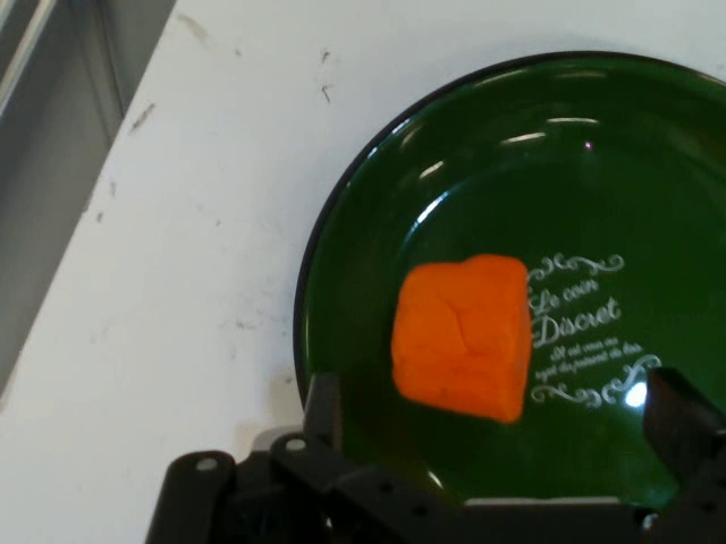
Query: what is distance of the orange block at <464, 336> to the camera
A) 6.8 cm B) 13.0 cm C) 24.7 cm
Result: C
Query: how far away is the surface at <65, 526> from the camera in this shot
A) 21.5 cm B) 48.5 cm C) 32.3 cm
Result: C
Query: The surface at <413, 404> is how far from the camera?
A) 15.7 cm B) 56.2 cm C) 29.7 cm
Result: C
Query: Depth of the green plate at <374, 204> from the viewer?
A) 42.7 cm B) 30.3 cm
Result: B
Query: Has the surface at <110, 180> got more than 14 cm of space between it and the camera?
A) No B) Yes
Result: B
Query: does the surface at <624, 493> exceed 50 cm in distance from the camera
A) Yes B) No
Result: B
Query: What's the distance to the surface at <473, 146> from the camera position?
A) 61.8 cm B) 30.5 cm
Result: B
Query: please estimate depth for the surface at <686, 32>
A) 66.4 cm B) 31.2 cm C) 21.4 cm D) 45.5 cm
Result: B
